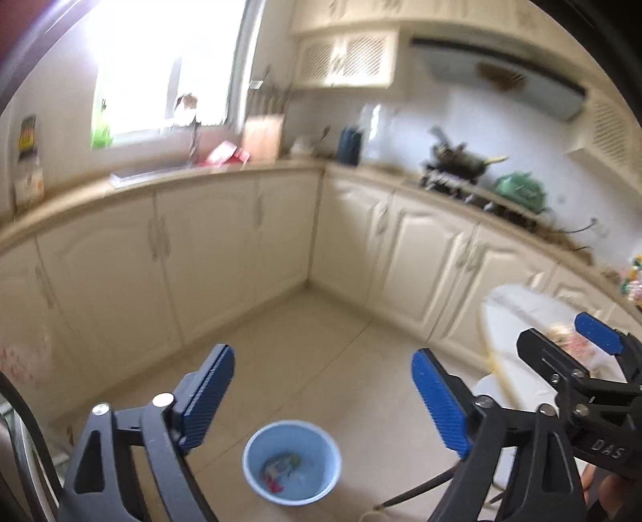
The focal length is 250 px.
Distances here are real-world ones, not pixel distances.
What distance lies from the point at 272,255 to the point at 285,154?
0.844 meters

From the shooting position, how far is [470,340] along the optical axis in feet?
3.453

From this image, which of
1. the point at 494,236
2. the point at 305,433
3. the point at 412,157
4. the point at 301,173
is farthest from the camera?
the point at 412,157

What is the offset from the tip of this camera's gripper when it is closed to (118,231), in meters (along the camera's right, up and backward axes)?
(-0.558, 0.164, -0.396)

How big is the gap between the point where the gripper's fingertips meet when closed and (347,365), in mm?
1068

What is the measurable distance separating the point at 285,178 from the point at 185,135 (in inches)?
22.48

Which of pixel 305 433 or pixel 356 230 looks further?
pixel 356 230

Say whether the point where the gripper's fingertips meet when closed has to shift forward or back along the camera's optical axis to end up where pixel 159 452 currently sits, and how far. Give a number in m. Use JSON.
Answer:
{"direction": "back", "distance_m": 0.079}

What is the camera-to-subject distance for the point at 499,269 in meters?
0.869

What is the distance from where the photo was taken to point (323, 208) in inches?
50.56

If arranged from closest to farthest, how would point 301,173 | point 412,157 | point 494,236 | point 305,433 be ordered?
point 305,433 → point 494,236 → point 301,173 → point 412,157

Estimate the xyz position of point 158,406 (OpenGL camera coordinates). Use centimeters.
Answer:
(-5.8, -4.5, -6.8)

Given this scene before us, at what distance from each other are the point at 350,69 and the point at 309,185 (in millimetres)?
802

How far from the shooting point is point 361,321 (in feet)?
4.586

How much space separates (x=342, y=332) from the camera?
1313 millimetres

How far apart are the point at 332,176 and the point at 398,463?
1289 millimetres

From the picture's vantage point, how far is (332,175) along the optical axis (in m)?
1.185

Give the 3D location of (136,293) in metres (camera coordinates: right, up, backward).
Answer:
(-0.585, -0.046, -0.650)

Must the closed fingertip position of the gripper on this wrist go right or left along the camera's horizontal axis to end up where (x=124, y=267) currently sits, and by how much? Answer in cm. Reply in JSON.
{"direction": "left", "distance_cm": 58.0}

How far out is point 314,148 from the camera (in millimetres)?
1483

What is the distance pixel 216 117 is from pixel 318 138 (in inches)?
31.44

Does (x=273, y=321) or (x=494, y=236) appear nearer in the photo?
(x=494, y=236)

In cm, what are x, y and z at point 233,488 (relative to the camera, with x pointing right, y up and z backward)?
(-28.6, -67.2, -57.7)

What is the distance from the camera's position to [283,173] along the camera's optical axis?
0.975 meters

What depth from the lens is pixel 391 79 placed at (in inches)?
39.61

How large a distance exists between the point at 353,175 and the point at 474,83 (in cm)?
92.0

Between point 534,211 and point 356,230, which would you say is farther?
point 356,230
